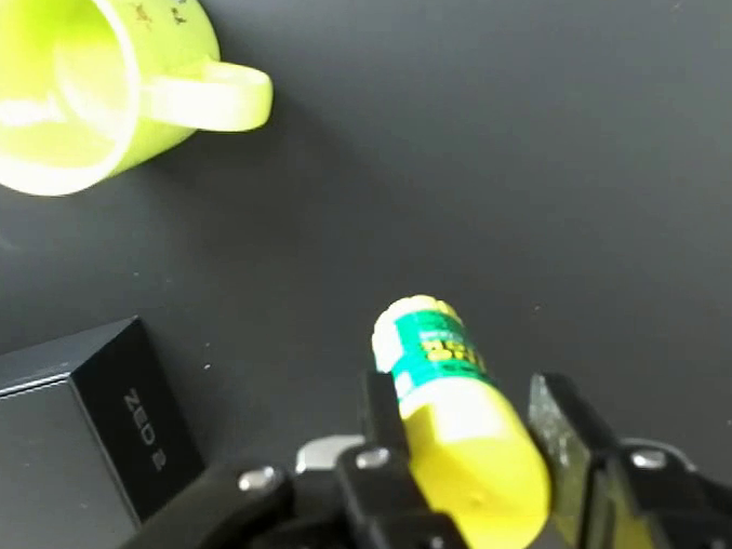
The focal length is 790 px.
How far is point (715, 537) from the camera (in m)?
0.100
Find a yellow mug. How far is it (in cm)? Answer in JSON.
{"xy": [75, 72], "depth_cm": 37.3}
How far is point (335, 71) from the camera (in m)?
0.362
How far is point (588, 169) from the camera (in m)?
0.357
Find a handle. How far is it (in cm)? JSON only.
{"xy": [218, 99], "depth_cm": 30.2}
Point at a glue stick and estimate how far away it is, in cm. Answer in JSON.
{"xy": [474, 454], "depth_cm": 15.5}
